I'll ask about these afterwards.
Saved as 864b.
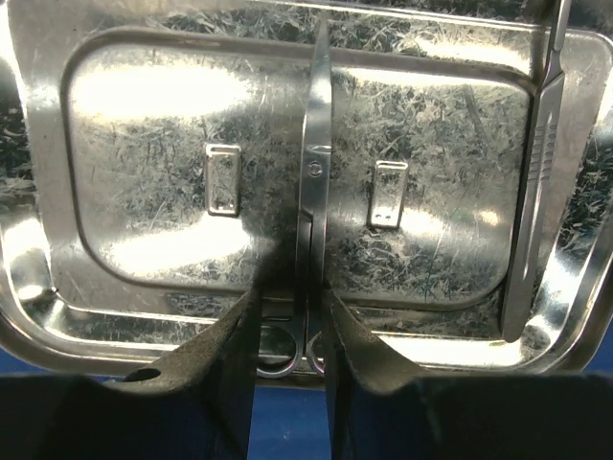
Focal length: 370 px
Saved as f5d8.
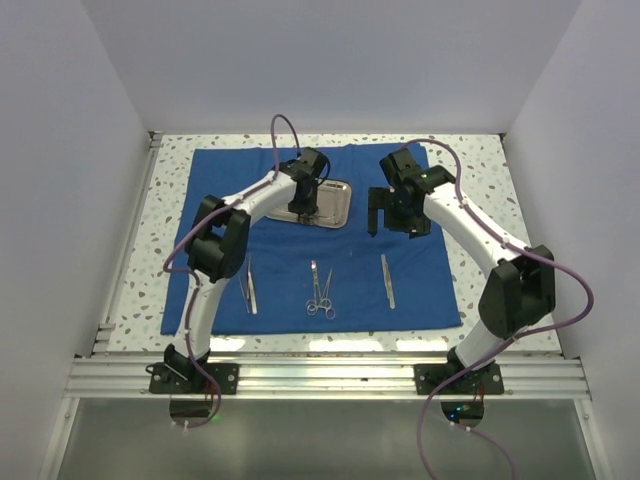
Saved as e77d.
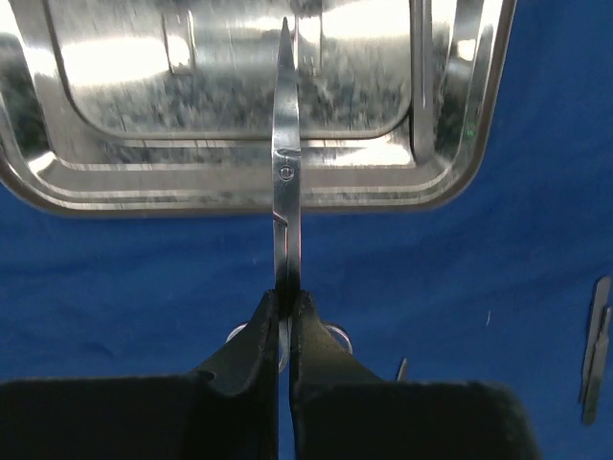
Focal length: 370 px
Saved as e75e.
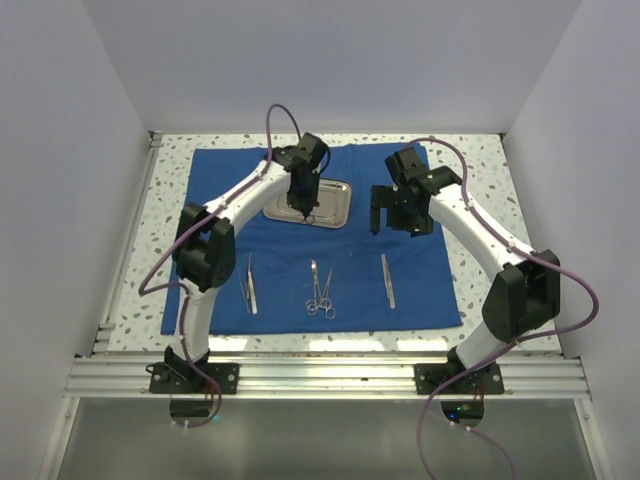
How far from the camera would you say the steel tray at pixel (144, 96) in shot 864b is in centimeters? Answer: 12.4
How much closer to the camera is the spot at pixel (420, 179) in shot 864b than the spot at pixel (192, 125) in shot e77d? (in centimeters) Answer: 5.2
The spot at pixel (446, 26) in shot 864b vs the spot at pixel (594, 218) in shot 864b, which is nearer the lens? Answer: spot at pixel (446, 26) in shot 864b
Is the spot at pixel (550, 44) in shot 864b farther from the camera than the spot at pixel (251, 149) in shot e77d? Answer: no
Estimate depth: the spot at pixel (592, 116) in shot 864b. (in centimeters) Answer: 12.7
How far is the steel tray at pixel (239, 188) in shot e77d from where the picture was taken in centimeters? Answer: 20.1
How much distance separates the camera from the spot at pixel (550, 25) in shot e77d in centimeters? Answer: 18.2
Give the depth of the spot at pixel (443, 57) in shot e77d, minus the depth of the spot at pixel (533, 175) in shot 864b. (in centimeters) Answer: 5.0
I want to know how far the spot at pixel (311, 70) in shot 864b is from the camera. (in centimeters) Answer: 12.2
